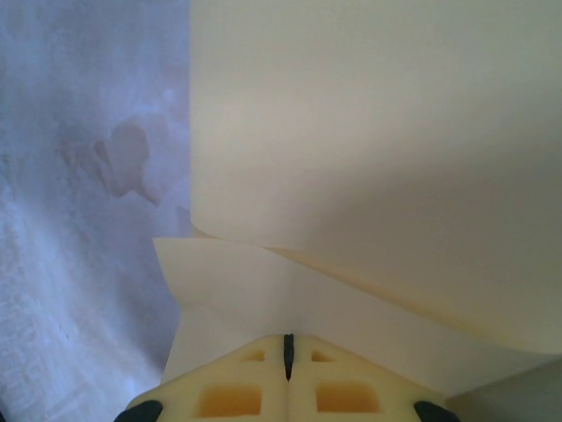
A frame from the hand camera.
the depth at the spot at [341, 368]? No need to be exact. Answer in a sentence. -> Looking through the camera, the spot at [341, 368] is about 0.07 m away.
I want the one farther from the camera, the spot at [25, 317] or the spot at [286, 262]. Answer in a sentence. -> When the spot at [25, 317] and the spot at [286, 262] are compared by camera distance, the farther is the spot at [25, 317].
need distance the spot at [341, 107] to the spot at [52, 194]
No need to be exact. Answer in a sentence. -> The spot at [341, 107] and the spot at [52, 194] are 0.17 m apart.
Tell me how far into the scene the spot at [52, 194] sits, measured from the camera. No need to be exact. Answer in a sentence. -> From the look of it, the spot at [52, 194] is 0.20 m from the camera.
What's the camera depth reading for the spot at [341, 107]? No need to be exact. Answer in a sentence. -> The camera's distance to the spot at [341, 107] comes out to 0.08 m.
